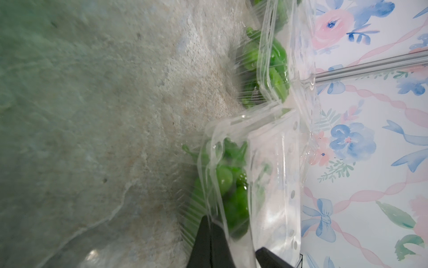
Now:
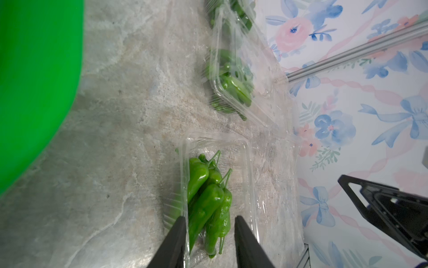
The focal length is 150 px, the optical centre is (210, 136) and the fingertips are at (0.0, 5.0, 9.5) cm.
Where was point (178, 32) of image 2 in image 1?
out of view
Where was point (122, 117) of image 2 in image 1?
[138, 73]
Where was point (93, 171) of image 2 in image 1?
[87, 141]
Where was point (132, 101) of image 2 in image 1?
[153, 54]
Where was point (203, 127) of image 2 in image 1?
[229, 111]
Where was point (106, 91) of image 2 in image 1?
[120, 28]
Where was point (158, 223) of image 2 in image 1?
[166, 223]
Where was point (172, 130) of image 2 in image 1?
[196, 106]
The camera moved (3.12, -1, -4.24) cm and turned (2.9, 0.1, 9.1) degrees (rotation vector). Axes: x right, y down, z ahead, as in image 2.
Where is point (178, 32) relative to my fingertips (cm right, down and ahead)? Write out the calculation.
In image 1: out of view, so can't triangulate
Depth ~ 22.4 cm
Right of the camera ~ -4.8 cm
Down from the camera ~ -14.7 cm
Offset = (right, down, depth) - fingertips = (-4.8, -14.7, 22.4) - (0.0, 5.0, 9.5) = (-4.8, -19.7, 12.9) cm
Between the fingers? no
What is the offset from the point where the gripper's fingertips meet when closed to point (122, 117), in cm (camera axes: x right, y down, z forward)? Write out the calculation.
In image 1: (138, 73)
Lens distortion: small
Without the rotation = (138, 73) rotated by (-2.9, -0.1, -9.1) degrees = (131, 94)
Disparity in y = 94 - 117 = -23 px
Pixels from centre = 94 - 136 = -42 px
Depth = (focal length * move down - pixels from centre * move ahead) / disparity = (150 * (-1) - (-42) * (-4.24)) / (-23) = (-150 - 178.08) / (-23) = -328.08 / (-23) = 14.3 cm
Right of the camera = (x - centre x) * depth / focal length = (122 - 210) * 14.3 / 150 = -8.4 cm
Down from the camera = (y - centre y) * depth / focal length = (117 - 136) * 14.3 / 150 = -1.8 cm
Offset = (right, down, depth) - fingertips = (-8.4, -1.8, 14.3) - (0.0, 5.0, 9.5) = (-8.4, -6.8, 4.8) cm
Between the fingers? no
